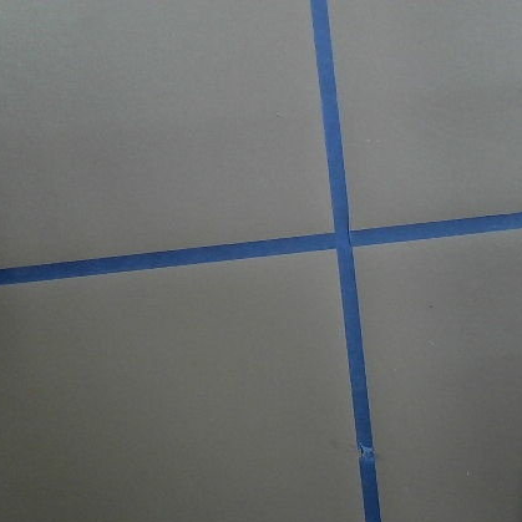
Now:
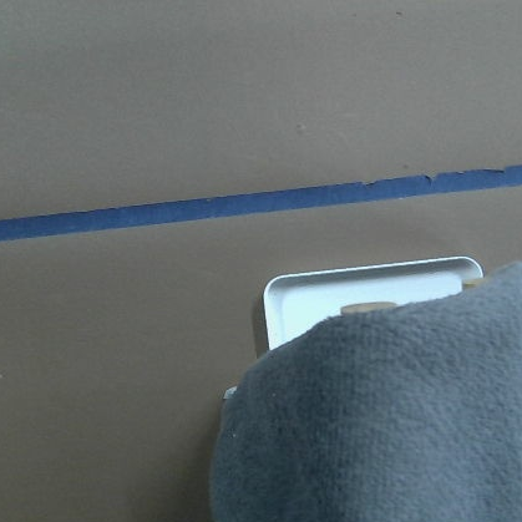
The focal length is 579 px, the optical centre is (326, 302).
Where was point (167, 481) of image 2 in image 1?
out of view
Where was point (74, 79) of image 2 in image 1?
[503, 111]
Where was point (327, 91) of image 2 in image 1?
out of view
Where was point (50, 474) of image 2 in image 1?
[465, 422]
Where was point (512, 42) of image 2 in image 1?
out of view
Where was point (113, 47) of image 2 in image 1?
out of view
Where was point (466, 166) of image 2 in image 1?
out of view
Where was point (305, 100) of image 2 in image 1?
out of view
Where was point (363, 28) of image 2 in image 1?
out of view
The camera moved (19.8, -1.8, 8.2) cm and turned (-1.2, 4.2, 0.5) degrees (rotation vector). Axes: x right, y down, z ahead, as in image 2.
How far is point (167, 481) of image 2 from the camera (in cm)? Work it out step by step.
Match in image 1: out of view, so can't triangulate
Depth ≈ 29.2 cm
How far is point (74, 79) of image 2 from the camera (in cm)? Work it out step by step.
Match in image 1: (503, 111)
Lens distortion: small
With the camera's turn undone = (503, 111) rotated by (1.2, -4.2, -0.5) degrees = (457, 100)
Parallax in x = 457 − 74 = 383 px
Pixels from centre = 457 − 326 = 131 px
Depth = (focal length × move right − pixels from centre × move ahead) / parallax = (579 × 19.8 − 131 × 8.2) / 383 = (11464.2 − 1074.2) / 383 = 10390 / 383 = 27.1 cm
